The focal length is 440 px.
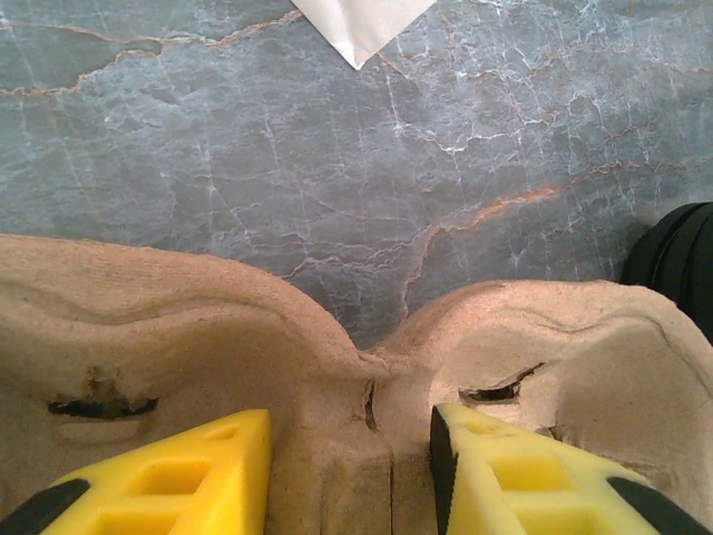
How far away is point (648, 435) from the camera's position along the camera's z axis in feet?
0.432

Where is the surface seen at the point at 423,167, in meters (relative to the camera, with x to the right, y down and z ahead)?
(0.028, -0.039, 0.171)

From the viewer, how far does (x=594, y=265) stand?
21.8 cm

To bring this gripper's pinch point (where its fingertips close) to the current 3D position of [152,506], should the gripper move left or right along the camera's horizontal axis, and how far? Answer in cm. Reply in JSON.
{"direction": "left", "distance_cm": 2.8}

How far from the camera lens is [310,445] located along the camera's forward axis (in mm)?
88

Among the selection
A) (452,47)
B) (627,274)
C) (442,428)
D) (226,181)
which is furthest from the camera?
(627,274)

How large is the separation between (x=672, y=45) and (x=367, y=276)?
9.13 inches

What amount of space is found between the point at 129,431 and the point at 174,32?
0.373 feet

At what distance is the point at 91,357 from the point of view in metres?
0.094

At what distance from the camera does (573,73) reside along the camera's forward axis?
0.208 meters

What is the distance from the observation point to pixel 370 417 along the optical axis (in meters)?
0.092

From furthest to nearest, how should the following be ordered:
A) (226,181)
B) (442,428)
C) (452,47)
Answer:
(452,47) → (226,181) → (442,428)

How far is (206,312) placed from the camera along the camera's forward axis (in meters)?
0.093

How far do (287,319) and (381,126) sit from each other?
0.323ft

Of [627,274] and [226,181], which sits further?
[627,274]

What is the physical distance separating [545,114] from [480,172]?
0.162ft

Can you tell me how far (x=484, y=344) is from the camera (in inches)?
4.09

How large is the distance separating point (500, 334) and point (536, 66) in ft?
0.495

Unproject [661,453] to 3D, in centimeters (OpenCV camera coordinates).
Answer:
(9.3, 5.5, 13.0)

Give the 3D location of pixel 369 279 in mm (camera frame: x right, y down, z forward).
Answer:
(7, 4, 162)

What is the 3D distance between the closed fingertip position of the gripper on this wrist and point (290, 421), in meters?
0.014

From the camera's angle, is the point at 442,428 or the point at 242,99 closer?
the point at 442,428

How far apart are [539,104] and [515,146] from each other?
0.085 ft

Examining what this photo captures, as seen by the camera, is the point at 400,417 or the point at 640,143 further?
the point at 640,143

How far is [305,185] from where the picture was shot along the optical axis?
150mm

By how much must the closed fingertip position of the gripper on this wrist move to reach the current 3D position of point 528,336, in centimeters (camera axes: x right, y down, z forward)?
(4.2, -1.8, 1.3)

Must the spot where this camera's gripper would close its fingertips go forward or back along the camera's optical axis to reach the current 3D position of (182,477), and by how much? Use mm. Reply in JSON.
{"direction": "back", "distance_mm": 21}
